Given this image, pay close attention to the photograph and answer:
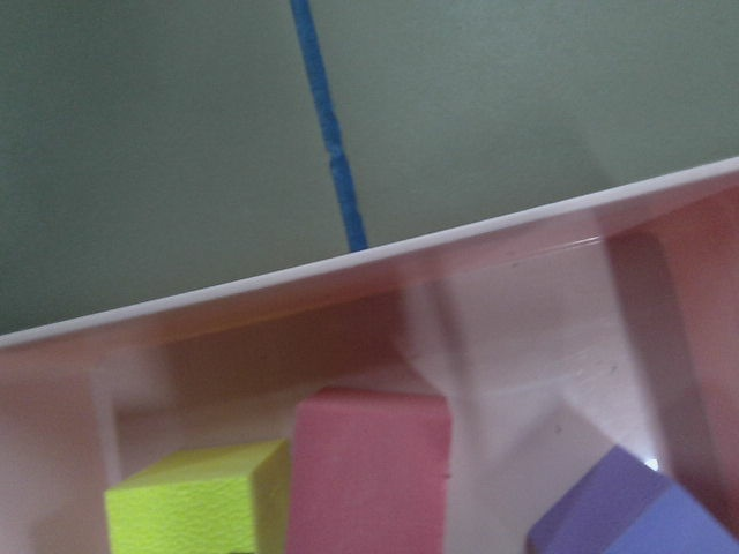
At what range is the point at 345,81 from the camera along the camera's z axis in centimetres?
28.7

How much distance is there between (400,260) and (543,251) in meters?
0.108

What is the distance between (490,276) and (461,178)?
5.3cm

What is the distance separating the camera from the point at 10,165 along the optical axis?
11.92 inches

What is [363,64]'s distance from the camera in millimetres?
286

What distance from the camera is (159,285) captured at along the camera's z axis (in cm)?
29.0

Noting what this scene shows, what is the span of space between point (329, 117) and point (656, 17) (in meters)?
0.175

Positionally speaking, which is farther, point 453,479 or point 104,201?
point 104,201

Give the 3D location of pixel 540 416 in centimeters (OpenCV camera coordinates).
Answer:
(8.4, 7.0, 26.4)

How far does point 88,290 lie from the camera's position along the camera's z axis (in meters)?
0.294

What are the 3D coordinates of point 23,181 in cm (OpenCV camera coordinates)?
(-19.7, -5.3, 30.1)

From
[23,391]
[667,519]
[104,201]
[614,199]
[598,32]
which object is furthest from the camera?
[104,201]

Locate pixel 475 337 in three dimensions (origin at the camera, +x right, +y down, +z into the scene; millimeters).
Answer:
(53, 31, 269)

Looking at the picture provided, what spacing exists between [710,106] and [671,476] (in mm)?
184

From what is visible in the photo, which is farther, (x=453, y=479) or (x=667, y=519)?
(x=453, y=479)

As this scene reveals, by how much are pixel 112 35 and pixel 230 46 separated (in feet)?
0.229

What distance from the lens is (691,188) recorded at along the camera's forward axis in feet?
0.583

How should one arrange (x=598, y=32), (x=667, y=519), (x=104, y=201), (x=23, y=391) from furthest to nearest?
1. (x=104, y=201)
2. (x=598, y=32)
3. (x=23, y=391)
4. (x=667, y=519)

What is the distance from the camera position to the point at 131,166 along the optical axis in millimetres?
295

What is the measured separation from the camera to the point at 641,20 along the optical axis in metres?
0.273

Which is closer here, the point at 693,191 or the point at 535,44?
the point at 693,191

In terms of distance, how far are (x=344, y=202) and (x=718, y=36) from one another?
20.8 centimetres

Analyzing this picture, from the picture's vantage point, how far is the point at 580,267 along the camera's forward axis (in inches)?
10.47
